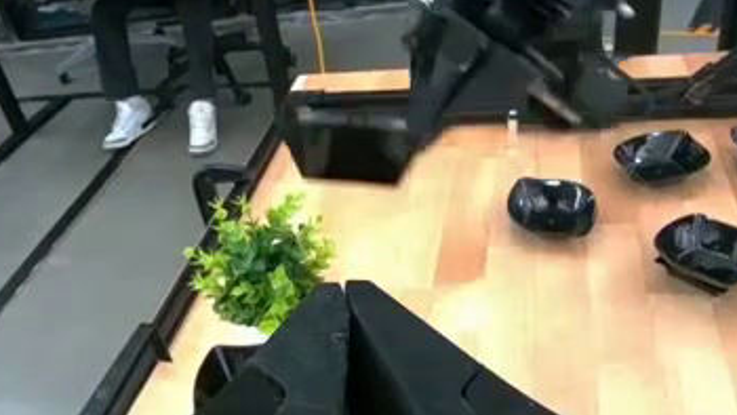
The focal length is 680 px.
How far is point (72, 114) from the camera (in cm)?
304.4
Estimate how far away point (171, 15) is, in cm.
349.7
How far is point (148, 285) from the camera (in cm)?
193.3
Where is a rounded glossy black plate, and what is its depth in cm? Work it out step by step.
Position in the image: (660, 156)
Edge pixels: (627, 168), (701, 143)
Span in pixels = √((701 - 627)² + (168 - 143)²) = 78 px
Physical span ≈ 7.8 cm
Depth = focal length · physical span / span in pixels = 680 · 7.8 / 78 = 68.0 cm
